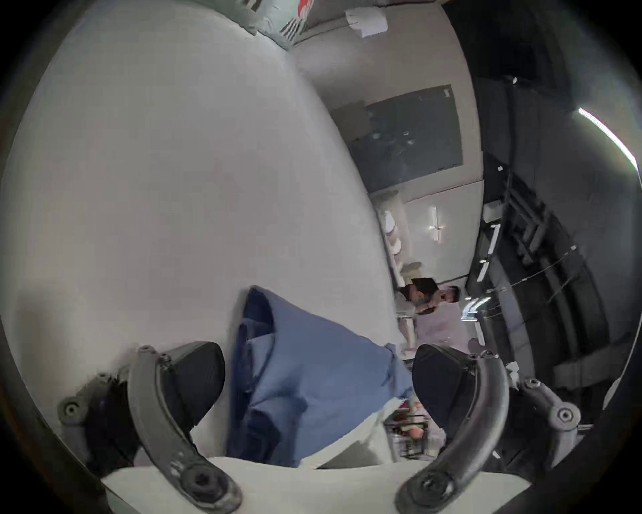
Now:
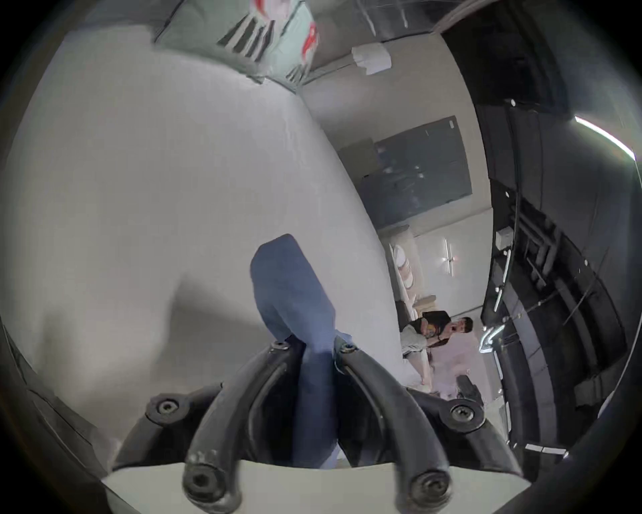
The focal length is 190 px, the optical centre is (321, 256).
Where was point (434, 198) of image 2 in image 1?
[425, 166]
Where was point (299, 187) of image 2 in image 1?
[304, 139]
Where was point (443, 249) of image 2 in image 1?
[431, 217]
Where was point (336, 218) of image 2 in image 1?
[339, 178]
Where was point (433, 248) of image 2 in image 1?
[421, 215]
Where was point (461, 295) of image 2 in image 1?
[447, 263]
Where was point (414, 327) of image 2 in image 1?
[403, 294]
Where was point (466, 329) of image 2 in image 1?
[454, 299]
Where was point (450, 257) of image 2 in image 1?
[438, 225]
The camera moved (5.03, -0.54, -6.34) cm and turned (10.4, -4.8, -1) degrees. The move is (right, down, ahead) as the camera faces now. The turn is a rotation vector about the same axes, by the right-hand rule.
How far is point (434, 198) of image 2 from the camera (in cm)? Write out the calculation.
Same point in image 1: (425, 166)
Lens distortion: too large to triangulate
Depth by eye ≈ 279.6 cm
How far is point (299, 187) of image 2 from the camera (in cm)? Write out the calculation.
Same point in image 1: (304, 139)
Lens distortion: too large to triangulate
Depth by eye ≈ 42.9 cm
